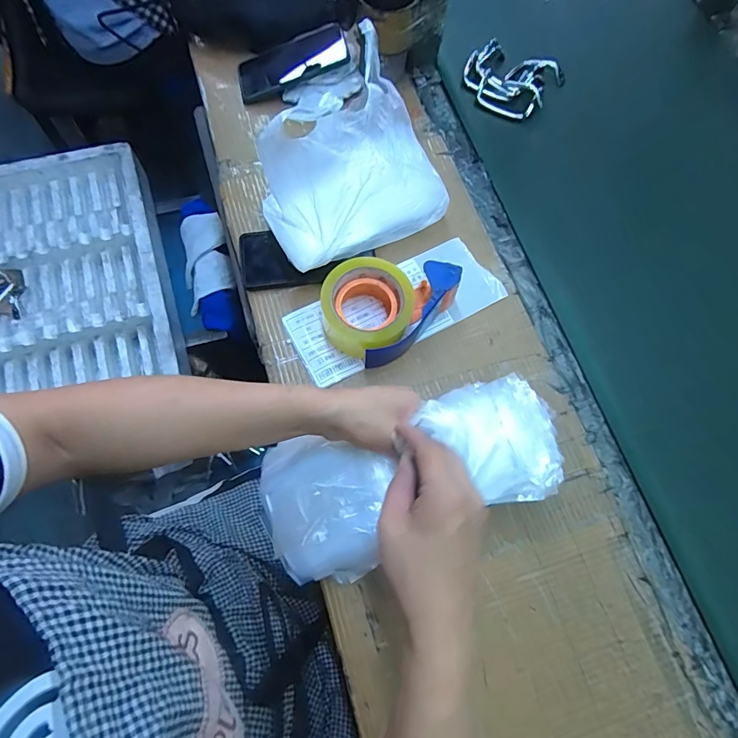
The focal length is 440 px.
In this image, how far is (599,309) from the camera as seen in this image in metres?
0.658

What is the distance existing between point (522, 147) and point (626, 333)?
1.019 feet

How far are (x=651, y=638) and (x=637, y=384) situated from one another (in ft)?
1.146

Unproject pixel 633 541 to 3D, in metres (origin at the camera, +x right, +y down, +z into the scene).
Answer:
(0.279, 0.182, 0.464)

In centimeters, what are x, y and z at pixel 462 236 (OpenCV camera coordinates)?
(12.3, -17.5, 57.9)

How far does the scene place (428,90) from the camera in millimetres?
660

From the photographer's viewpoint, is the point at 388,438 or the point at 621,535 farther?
the point at 621,535

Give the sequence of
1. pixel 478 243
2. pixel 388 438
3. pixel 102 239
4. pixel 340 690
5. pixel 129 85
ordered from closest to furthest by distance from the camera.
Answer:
1. pixel 388 438
2. pixel 340 690
3. pixel 478 243
4. pixel 102 239
5. pixel 129 85

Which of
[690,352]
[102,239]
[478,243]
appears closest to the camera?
[478,243]

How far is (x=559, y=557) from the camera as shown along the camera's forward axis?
456 mm

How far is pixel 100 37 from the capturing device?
2.651 feet

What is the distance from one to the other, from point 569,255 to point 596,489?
0.346 metres

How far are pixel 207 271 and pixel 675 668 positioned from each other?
886mm

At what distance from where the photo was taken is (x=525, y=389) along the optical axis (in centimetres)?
43.0

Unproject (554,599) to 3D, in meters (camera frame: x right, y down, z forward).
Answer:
(0.186, 0.231, 0.440)

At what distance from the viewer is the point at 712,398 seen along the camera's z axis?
618mm

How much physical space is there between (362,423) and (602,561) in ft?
0.999

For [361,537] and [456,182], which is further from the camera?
[456,182]

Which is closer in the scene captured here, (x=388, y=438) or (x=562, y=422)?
(x=388, y=438)

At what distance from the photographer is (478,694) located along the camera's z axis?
41.0 cm

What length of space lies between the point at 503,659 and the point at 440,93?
73.3 cm

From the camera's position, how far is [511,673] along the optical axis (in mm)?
414

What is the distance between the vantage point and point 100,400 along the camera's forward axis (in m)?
0.325
